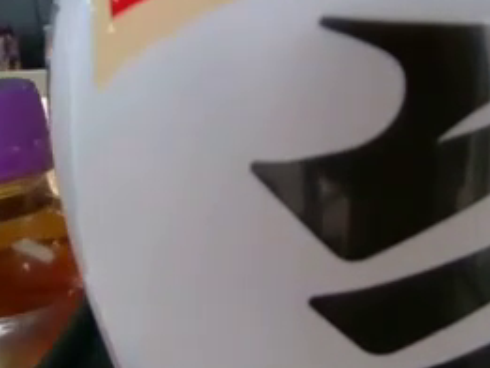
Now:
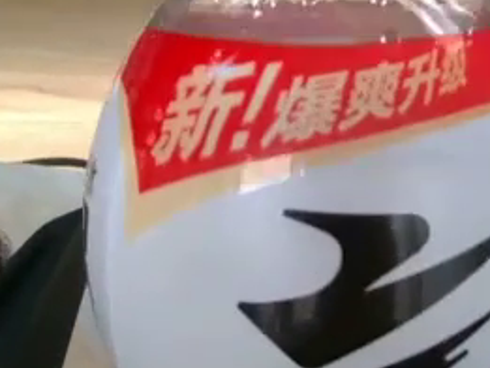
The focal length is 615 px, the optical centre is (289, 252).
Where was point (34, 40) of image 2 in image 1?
hidden
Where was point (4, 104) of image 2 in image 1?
hidden
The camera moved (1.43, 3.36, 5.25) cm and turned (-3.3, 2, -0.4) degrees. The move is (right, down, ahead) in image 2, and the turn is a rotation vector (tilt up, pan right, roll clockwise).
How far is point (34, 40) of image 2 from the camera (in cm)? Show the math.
Match in image 1: hidden, so can't triangulate
Depth ~ 41.0 cm
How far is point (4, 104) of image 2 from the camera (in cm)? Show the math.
Match in image 1: hidden, so can't triangulate
Depth ~ 43.5 cm
